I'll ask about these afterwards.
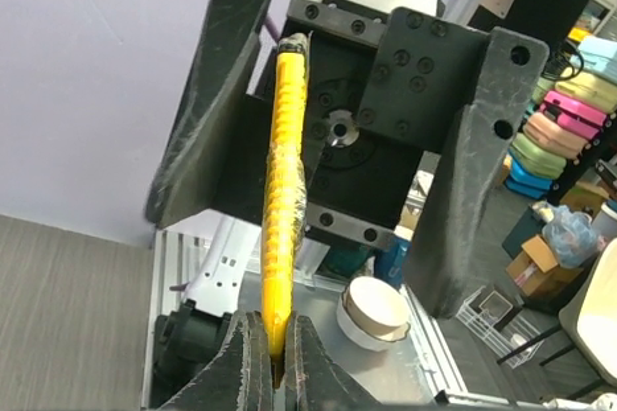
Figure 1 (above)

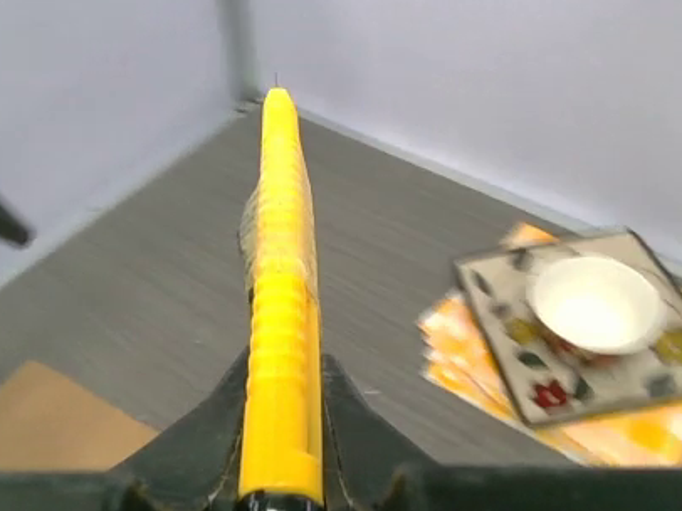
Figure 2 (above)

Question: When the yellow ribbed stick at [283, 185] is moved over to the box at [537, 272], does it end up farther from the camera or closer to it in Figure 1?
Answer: farther

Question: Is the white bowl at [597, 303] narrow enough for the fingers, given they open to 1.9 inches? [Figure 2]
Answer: no

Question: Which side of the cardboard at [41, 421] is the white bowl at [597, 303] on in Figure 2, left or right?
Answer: right

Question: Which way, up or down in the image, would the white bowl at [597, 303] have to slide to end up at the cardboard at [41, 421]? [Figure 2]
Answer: down

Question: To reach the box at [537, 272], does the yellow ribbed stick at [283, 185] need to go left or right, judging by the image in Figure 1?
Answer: right

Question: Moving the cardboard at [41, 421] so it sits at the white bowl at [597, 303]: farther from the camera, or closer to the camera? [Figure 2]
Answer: farther

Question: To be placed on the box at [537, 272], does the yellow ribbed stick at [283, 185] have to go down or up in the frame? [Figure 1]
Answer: down

